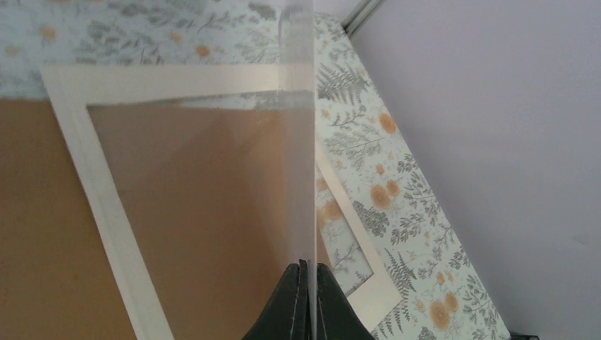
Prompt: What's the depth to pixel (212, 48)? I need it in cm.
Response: The depth is 43.8 cm.

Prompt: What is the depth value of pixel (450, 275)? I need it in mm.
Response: That's 505 mm.

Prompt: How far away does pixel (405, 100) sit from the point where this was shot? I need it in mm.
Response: Approximately 635 mm.

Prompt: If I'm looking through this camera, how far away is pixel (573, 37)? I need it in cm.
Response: Maybe 42.6 cm.

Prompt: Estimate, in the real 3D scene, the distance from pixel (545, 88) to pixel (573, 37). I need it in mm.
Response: 72 mm

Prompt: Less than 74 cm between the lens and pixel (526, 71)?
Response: yep

